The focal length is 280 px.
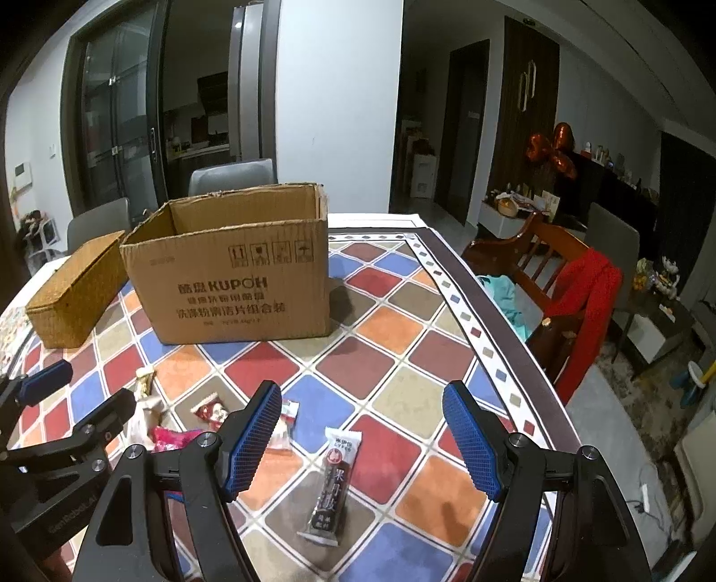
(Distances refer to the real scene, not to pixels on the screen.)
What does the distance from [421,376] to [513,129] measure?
252.9 cm

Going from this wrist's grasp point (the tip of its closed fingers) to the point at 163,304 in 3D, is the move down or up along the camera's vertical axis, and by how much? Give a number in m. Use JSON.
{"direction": "up", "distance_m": 0.041}

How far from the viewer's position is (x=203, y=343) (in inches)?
12.17

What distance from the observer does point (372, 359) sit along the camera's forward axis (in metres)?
0.310

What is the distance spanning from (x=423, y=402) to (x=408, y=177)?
3.504 metres

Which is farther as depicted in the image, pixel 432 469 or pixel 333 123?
pixel 333 123

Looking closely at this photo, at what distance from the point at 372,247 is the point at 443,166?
122.57 inches

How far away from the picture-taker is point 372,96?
1055 millimetres

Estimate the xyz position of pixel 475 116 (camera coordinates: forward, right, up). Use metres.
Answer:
(2.132, 1.151, 1.942)

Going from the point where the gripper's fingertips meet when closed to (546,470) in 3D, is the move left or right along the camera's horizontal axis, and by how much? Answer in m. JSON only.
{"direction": "right", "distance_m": 0.052}

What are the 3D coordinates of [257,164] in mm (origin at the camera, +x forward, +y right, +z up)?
(931, -417, 569)

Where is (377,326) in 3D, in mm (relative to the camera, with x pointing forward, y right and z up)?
(355, 20, -24)

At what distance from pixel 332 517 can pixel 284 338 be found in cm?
21.3

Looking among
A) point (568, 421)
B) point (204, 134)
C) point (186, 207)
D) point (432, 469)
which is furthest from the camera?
point (204, 134)

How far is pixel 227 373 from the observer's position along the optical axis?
0.913 ft

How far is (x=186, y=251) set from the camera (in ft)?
0.737

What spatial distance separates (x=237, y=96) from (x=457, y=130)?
8.255ft

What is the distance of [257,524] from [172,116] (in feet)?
13.841

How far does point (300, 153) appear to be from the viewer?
1.196m

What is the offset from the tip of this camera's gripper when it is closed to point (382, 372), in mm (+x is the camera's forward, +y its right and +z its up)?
(167, 21, -34)

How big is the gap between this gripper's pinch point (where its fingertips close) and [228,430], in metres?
0.069

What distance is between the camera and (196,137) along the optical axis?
2.677 m

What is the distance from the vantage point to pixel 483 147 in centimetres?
209.7

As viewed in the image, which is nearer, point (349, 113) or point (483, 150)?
point (349, 113)

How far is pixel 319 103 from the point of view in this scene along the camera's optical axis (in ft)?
3.430

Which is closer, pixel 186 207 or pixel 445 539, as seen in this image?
pixel 445 539

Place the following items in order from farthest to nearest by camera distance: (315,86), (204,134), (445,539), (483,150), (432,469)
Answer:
(204,134) → (483,150) → (315,86) → (432,469) → (445,539)
